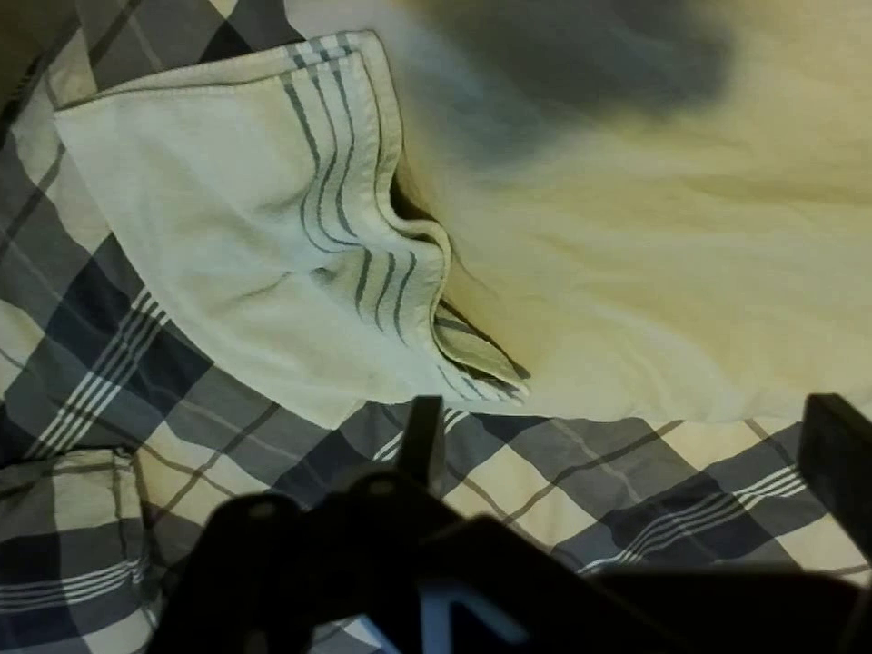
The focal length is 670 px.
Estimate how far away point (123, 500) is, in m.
0.779
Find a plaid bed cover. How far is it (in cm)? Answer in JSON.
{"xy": [92, 434], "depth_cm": 77.3}
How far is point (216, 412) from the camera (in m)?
0.719
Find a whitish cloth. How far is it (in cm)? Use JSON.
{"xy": [237, 151], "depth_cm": 52.8}
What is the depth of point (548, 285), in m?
0.496
